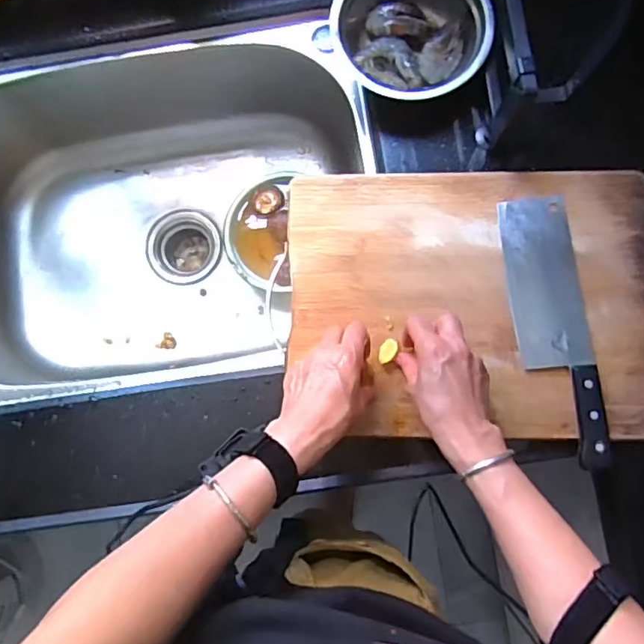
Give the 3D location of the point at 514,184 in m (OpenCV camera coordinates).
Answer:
(0.199, -0.143, 0.572)

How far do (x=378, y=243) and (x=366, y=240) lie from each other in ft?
0.04

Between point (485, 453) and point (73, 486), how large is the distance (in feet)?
1.36

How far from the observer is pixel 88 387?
61.5cm

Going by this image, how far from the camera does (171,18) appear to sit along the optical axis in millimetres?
646

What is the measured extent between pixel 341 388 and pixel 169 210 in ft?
1.61

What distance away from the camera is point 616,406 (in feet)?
1.79

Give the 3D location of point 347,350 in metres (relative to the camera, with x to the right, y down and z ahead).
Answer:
(0.022, 0.024, 0.482)

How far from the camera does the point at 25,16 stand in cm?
61.9

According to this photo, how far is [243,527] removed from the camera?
38.3cm

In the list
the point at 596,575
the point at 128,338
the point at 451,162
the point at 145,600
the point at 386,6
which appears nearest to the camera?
the point at 145,600

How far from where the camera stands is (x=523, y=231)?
568 mm

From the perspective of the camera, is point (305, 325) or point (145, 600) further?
point (305, 325)

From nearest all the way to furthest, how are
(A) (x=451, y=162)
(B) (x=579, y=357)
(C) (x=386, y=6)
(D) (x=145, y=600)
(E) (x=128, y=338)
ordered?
1. (D) (x=145, y=600)
2. (B) (x=579, y=357)
3. (C) (x=386, y=6)
4. (A) (x=451, y=162)
5. (E) (x=128, y=338)

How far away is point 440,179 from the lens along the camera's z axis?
579mm

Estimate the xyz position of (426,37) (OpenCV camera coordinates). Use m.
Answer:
(0.115, -0.313, 0.601)

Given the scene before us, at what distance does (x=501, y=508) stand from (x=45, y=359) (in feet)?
2.07

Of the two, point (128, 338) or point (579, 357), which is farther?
point (128, 338)

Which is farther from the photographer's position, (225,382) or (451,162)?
(451,162)

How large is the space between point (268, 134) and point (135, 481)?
0.52 meters

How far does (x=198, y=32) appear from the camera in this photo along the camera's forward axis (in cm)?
66.4

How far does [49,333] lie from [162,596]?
1.825ft

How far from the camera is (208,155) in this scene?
0.83m
